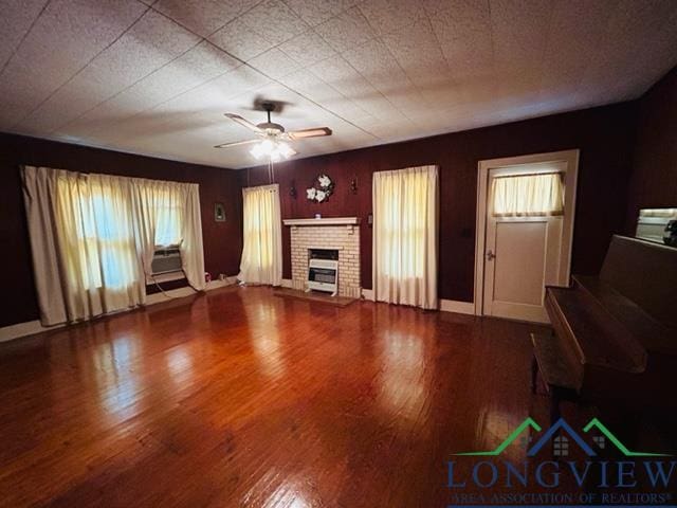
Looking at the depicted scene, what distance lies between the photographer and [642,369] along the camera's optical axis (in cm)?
108

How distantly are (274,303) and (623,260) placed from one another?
14.1 feet

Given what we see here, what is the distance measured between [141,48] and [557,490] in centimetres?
360

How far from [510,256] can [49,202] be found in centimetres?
630

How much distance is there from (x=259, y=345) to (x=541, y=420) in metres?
2.61

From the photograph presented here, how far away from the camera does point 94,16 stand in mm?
1533

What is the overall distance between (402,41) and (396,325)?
9.88 feet

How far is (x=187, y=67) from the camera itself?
205 centimetres

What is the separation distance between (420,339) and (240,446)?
7.15ft

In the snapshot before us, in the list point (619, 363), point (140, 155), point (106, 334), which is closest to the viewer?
point (619, 363)

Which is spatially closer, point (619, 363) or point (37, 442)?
point (619, 363)

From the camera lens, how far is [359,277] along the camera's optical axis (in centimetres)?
487

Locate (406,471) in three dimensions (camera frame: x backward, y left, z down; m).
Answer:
(-1.52, -0.38, 1.21)

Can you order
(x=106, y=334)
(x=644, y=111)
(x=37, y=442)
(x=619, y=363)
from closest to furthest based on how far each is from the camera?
1. (x=619, y=363)
2. (x=37, y=442)
3. (x=644, y=111)
4. (x=106, y=334)

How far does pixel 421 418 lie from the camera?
1.92 m

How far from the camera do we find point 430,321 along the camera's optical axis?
3771 millimetres

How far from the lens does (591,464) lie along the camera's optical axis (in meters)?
1.33

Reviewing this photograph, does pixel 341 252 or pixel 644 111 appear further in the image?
pixel 341 252

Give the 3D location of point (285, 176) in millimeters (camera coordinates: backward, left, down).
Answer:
(-5609, 1098, -1598)

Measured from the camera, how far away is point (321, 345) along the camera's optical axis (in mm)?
3084

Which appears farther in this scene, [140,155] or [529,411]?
[140,155]

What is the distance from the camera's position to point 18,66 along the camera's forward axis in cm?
198

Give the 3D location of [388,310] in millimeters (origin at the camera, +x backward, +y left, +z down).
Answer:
(-4250, -783, 882)
